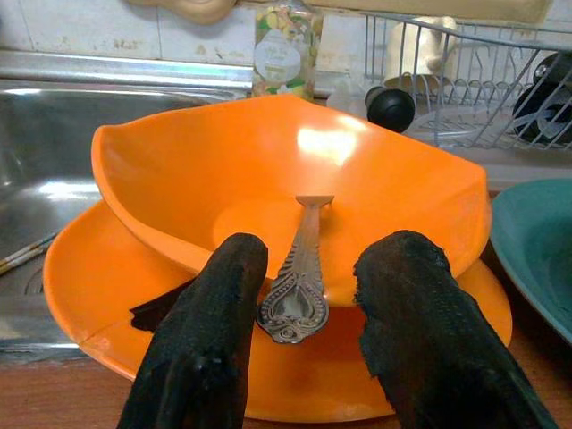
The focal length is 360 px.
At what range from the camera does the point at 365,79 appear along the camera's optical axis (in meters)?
0.54

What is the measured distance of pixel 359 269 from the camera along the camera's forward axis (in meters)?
0.10

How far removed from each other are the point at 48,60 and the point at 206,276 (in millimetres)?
599

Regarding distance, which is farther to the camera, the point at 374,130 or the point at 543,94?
the point at 543,94

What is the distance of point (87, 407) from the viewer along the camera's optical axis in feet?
0.46

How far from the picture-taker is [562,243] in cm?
22.8

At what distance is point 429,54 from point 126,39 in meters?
0.42

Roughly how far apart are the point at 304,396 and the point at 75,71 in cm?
55.8

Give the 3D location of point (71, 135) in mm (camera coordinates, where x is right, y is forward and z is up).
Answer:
(-297, 496, 105)

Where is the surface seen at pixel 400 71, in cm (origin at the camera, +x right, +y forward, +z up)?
(14.4, 44.8, 17.4)

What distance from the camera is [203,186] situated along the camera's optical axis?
226 millimetres

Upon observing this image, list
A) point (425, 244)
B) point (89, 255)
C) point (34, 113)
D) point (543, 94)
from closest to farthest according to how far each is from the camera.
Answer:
1. point (425, 244)
2. point (89, 255)
3. point (543, 94)
4. point (34, 113)

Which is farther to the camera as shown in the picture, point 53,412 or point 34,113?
point 34,113

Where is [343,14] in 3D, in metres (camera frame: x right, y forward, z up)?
(0.085, 0.523, 0.288)

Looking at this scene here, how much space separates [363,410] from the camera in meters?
0.13

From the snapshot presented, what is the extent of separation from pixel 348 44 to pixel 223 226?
1.415 feet

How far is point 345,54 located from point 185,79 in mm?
243

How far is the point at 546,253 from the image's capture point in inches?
8.53

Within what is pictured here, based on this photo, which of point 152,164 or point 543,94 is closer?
point 152,164

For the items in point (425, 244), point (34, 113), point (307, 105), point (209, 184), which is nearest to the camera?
point (425, 244)

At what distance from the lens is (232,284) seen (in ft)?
0.25

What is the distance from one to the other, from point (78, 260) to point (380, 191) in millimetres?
175

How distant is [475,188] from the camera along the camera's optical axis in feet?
0.62
